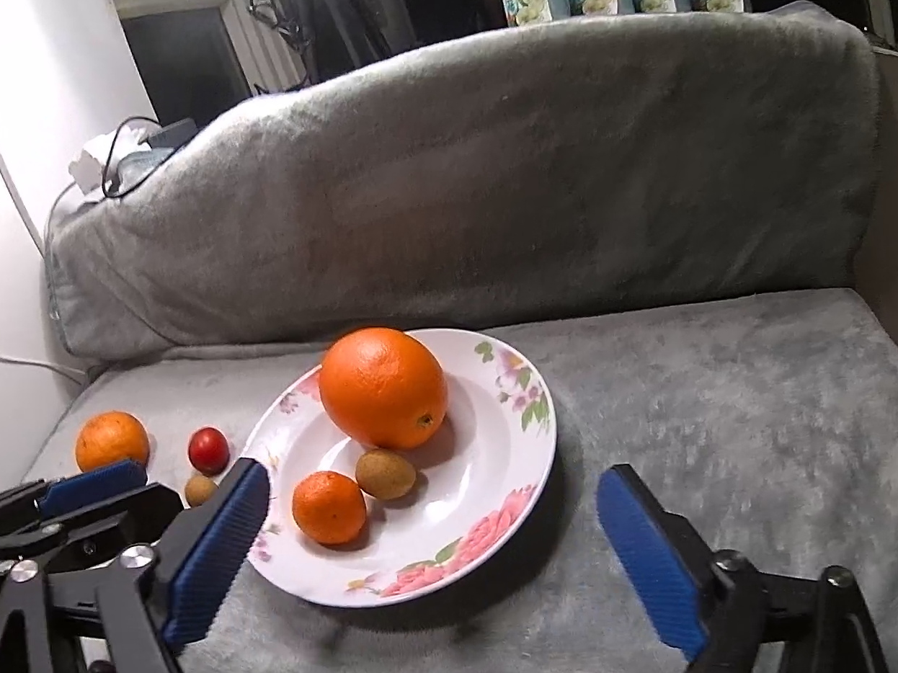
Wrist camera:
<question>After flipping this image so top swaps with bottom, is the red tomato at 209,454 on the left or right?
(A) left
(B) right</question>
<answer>A</answer>
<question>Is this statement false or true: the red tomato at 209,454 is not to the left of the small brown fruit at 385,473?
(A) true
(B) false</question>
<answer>B</answer>
